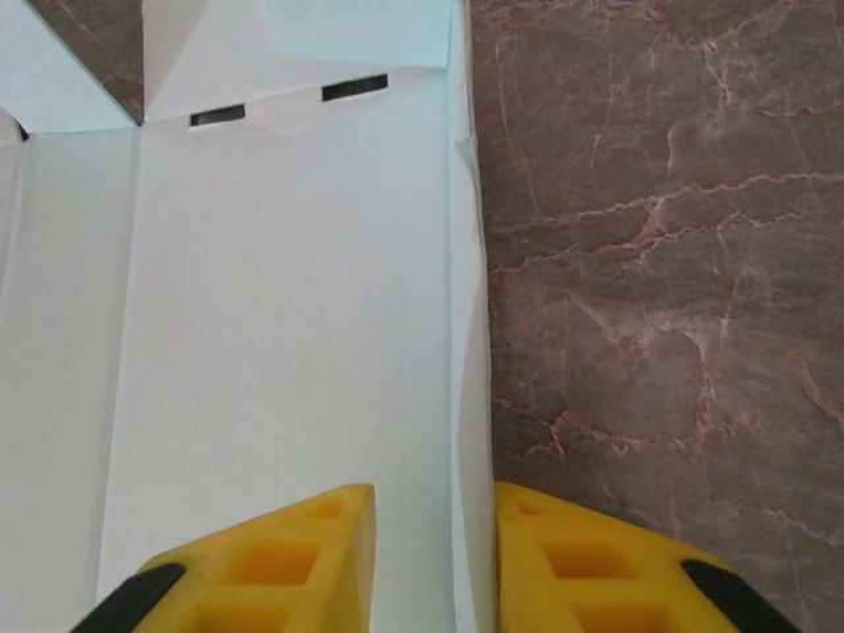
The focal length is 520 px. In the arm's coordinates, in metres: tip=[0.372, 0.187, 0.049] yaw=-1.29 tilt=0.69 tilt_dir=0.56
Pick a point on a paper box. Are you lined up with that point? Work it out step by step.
Paper box: at (244, 286)
Spot straight below the gripper: (454, 488)
Error right in the picture ~ -0.056 m
Error up in the picture ~ 0.051 m
Picture right, in the arm's axes = (cos(yaw), sin(yaw)) = (cos(-1.29), sin(-1.29)) = (0.277, -0.961)
Picture up, in the arm's axes = (-sin(yaw), cos(yaw)) = (0.961, 0.277)
Move = error right * picture right + error up * picture up = -0.056 * (0.277, -0.961) + 0.051 * (0.961, 0.277) = (0.033, 0.068) m
Target = tip + move = (0.372, 0.187) + (0.033, 0.068) = (0.405, 0.255) m
Length of the move = sqrt(0.033**2 + 0.068**2) = 0.076 m
Lined up (within 0.02 m)? 0.076 >= 0.02, so no
